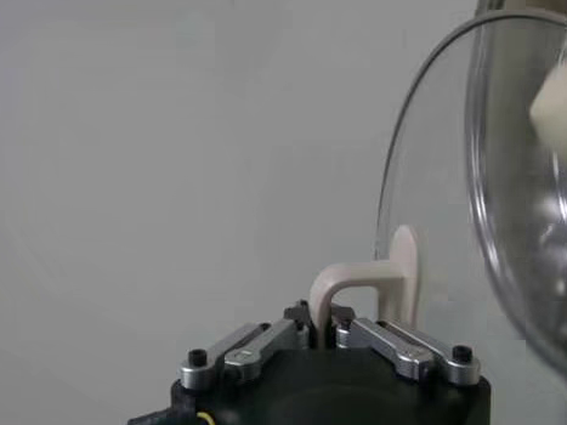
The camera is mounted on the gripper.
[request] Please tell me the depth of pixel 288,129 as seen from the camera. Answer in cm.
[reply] Around 52.5 centimeters.
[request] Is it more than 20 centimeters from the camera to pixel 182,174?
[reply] yes
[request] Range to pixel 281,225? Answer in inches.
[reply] I'd estimate 21.6 inches.
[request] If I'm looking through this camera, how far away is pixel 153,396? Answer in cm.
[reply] 60.3 centimeters from the camera.
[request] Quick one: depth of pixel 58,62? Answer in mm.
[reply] Approximately 547 millimeters.
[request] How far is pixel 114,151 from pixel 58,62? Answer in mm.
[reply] Best guess: 139 millimeters.
